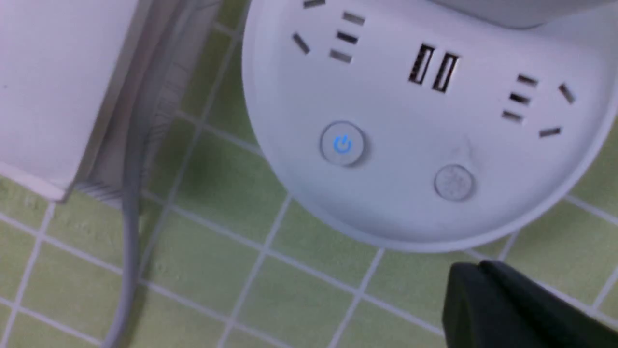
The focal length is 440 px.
What's the grasp width for the button located at [342, 137] (cm)?
1.5 cm
